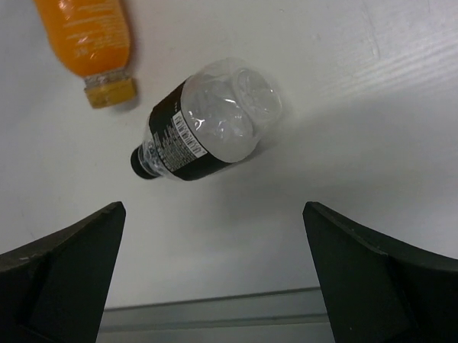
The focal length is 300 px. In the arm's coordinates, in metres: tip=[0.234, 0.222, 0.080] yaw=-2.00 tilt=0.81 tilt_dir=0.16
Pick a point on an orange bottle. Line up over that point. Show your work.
Orange bottle: at (79, 8)
Spot straight below the gripper: (275, 172)
Error right in the picture ~ -0.126 m
Error up in the picture ~ 0.119 m
Picture right, in the arm's axes = (cos(yaw), sin(yaw)) = (cos(-2.00), sin(-2.00)) = (-0.416, -0.909)
Picture up, in the arm's axes = (-sin(yaw), cos(yaw)) = (0.909, -0.416)
Move = error right * picture right + error up * picture up = -0.126 * (-0.416, -0.909) + 0.119 * (0.909, -0.416) = (0.161, 0.065) m
New position = tip + move = (0.234, 0.222) + (0.161, 0.065) = (0.395, 0.287) m
Distance to move = sqrt(0.161**2 + 0.065**2) = 0.174 m
Already lined up (within 0.02 m)? 0.174 >= 0.02, so no
